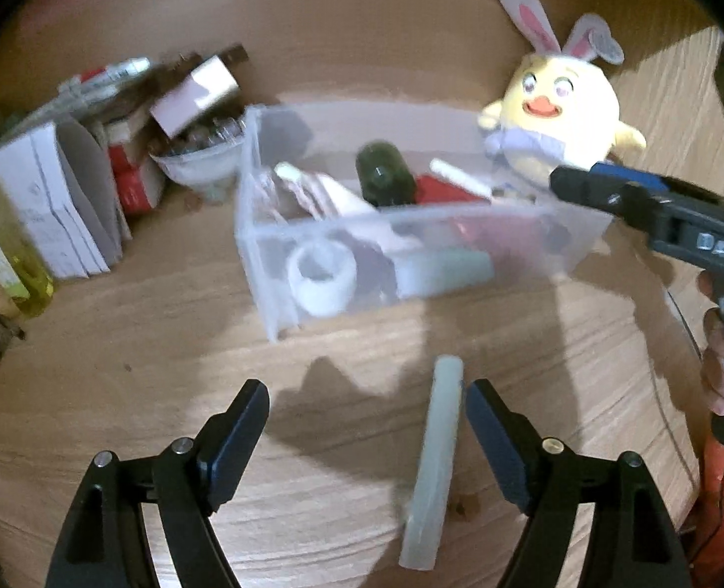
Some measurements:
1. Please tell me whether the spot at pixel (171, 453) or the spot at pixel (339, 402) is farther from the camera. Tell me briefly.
My answer is the spot at pixel (339, 402).
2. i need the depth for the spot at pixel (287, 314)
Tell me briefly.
The camera is 155 mm from the spot at pixel (287, 314).
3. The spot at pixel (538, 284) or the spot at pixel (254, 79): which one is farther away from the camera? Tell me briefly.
Probably the spot at pixel (254, 79).
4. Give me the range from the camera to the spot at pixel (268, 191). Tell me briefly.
The spot at pixel (268, 191) sits about 204 mm away.
